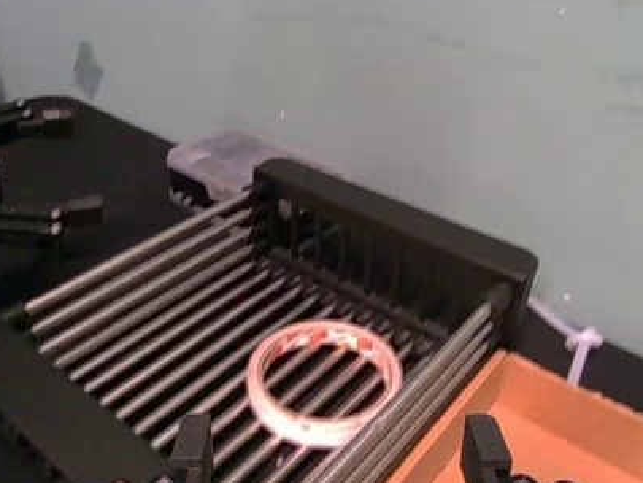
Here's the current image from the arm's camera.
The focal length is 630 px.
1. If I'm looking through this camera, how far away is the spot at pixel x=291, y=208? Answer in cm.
~45.6cm
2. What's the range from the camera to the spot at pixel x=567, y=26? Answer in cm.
~38.2cm
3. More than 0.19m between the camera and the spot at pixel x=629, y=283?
Yes
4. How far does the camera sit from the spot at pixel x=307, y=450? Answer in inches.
~13.3in
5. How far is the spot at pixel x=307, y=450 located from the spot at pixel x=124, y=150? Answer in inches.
~18.6in
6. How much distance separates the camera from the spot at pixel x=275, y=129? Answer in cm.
~60.3cm
